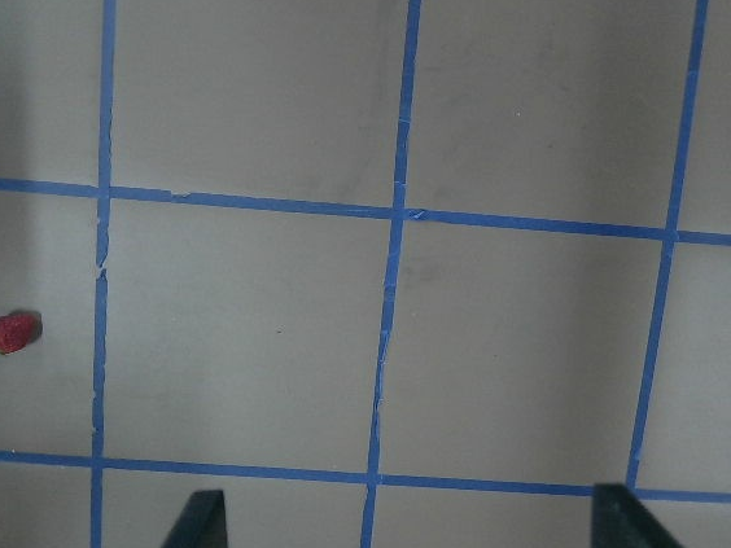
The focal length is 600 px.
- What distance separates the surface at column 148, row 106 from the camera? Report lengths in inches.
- 19.2 inches
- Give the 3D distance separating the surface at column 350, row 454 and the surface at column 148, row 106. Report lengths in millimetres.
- 341 millimetres
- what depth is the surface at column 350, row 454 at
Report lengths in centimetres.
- 53.3 centimetres
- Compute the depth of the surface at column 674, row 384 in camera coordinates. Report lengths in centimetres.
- 53.9 centimetres
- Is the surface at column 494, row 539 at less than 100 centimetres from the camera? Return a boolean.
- true
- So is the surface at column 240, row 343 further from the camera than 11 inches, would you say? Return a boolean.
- true
